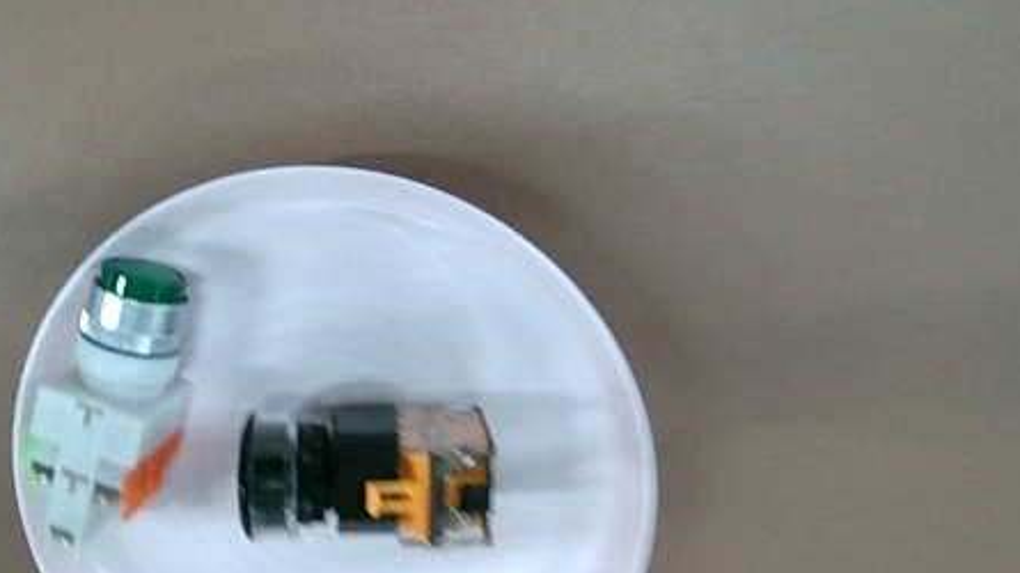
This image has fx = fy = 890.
Operator: Where in the image can you see any orange switch?
Robot: (370,473)
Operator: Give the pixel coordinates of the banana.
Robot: There isn't a banana in this view.
Operator: Locate the small white-and-green component and estimate the distance from the camera (inches).
Robot: (108,404), 9.3 inches
